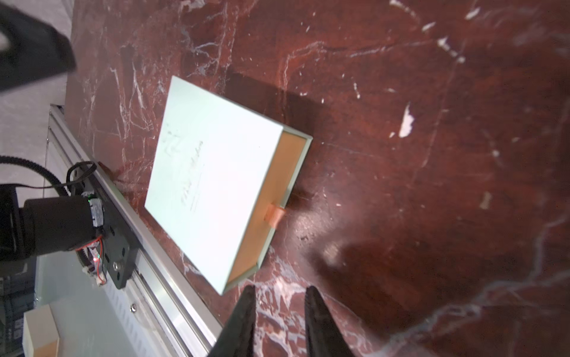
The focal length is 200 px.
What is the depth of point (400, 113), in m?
0.10
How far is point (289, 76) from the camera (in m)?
0.12
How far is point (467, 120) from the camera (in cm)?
8.3
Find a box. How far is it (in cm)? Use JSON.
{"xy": [230, 156], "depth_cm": 10.4}
